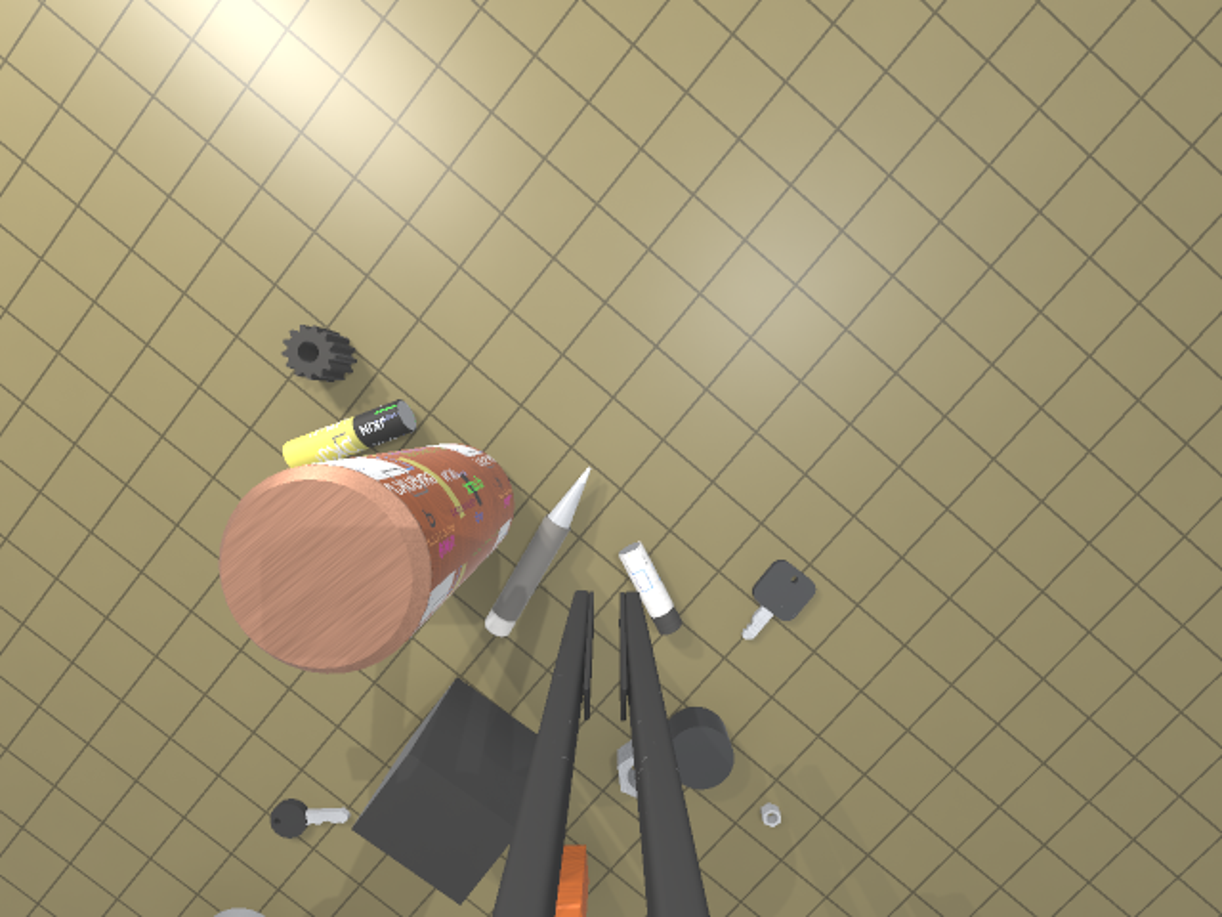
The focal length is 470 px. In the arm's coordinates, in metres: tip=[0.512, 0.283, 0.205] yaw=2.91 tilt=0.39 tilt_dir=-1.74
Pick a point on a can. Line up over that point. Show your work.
Can: at (359, 551)
Where the gripper would land: (613, 517)
Gap right in the image ≈ -0.074 m
Gap up in the image ≈ 0.014 m, after correcting for the viewing angle (in raw pixels, the point is below the landing spot)
Image right, in the arm's axes = (cos(yaw), sin(yaw)) = (cos(2.91), sin(2.91)) = (-0.973, 0.230)
Image up, in the arm's axes = (-sin(yaw), cos(yaw)) = (-0.230, -0.973)
Move = gap right × image right + gap up × image up = -0.074 × (-0.973, 0.230) + 0.014 × (-0.230, -0.973) = (0.069, -0.031) m
New position = tip + move = (0.512, 0.283) + (0.069, -0.031) = (0.581, 0.252) m
Length of the move = √(0.069² + (-0.031)²) = 0.076 m
Lined up already (within 0.02 m)? 0.076 ≥ 0.02, so no
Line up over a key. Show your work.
Key: at (779, 595)
Where the gripper would land: (613, 517)
Gap right in the image ≈ 0.093 m
Gap up in the image ≈ -0.040 m
Image right, in the arm's axes = (cos(yaw), sin(yaw)) = (cos(2.91), sin(2.91)) = (-0.973, 0.230)
Image up, in the arm's axes = (-sin(yaw), cos(yaw)) = (-0.230, -0.973)
Move = gap right × image right + gap up × image up = 0.093 × (-0.973, 0.230) + (-0.040) × (-0.230, -0.973) = (-0.081, 0.060) m
New position = tip + move = (0.512, 0.283) + (-0.081, 0.060) = (0.431, 0.343) m
Length of the move = √((-0.081)² + 0.060²) = 0.101 m
Lined up already (within 0.02 m)? 0.101 ≥ 0.02, so no
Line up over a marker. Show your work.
Marker: at (535, 562)
Where the gripper would land: (613, 517)
Gap right in the image ≈ -0.041 m
Gap up in the image ≈ -0.022 m
Image right, in the arm's axes = (cos(yaw), sin(yaw)) = (cos(2.91), sin(2.91)) = (-0.973, 0.230)
Image up, in the arm's axes = (-sin(yaw), cos(yaw)) = (-0.230, -0.973)
Move = gap right × image right + gap up × image up = -0.041 × (-0.973, 0.230) + (-0.022) × (-0.230, -0.973) = (0.045, 0.012) m
New position = tip + move = (0.512, 0.283) + (0.045, 0.012) = (0.557, 0.295) m
Length of the move = √(0.045² + 0.012²) = 0.047 m
Lined up already (within 0.02 m)? 0.047 ≥ 0.02, so no
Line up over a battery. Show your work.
Battery: at (650, 589)
Where the gripper would land: (613, 517)
Gap right in the image ≈ 0.020 m
Gap up in the image ≈ -0.034 m
Image right, in the arm's axes = (cos(yaw), sin(yaw)) = (cos(2.91), sin(2.91)) = (-0.973, 0.230)
Image up, in the arm's axes = (-sin(yaw), cos(yaw)) = (-0.230, -0.973)
Move = gap right × image right + gap up × image up = 0.020 × (-0.973, 0.230) + (-0.034) × (-0.230, -0.973) = (-0.012, 0.038) m
New position = tip + move = (0.512, 0.283) + (-0.012, 0.038) = (0.500, 0.321) m
Length of the move = √((-0.012)² + 0.038²) = 0.040 m
Lined up already (within 0.02 m)? 0.040 ≥ 0.02, so no
